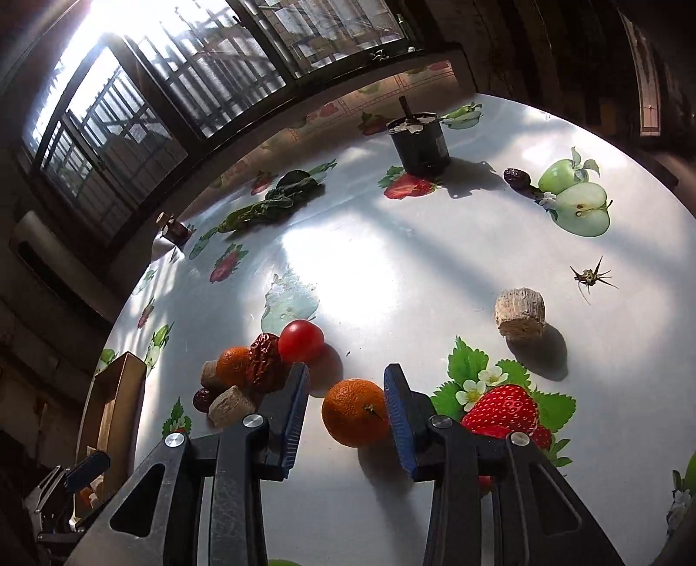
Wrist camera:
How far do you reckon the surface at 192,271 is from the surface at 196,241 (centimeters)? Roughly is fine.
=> around 15 centimeters
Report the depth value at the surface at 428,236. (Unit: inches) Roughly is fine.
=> around 8 inches
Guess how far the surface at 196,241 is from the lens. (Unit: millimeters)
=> around 525 millimeters
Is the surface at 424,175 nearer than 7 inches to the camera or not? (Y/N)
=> N
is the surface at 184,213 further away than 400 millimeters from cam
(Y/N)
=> Y
